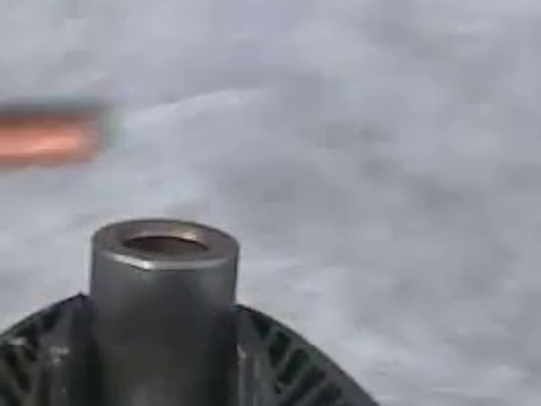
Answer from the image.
Operator: which is deeper the spot at (476, 82) or the spot at (217, 329)
Robot: spot at (476, 82)
Operator: How do the spot at (31, 358) and the spot at (521, 213) compare, which is closer to the camera?
Robot: spot at (31, 358)
Operator: What's the spatial distance between the spot at (476, 82) and the spot at (423, 213), in millimetres? Digits only.
Robot: 25
Operator: Quick check: how far is the spot at (137, 284) from the spot at (217, 329), in millimetres? Digits only.
Robot: 12
